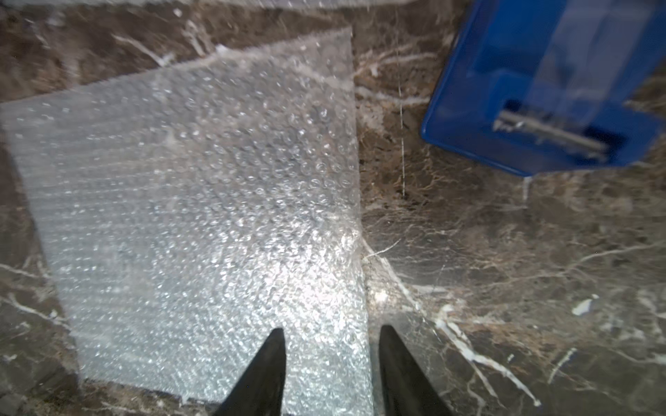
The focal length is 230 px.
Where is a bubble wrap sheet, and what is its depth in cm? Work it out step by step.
Location: (188, 169)
Edges: (175, 66), (194, 397)
Apparent span = √((194 − 175)² + (397 − 66)²) = 332 px
Actual span ≈ 26.4 cm
Distance from the camera = focal length × actual span / apparent span = 230 × 26.4 / 332 = 18.3 cm
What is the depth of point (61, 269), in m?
0.225
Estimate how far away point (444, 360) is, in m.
0.158
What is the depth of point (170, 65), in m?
0.159
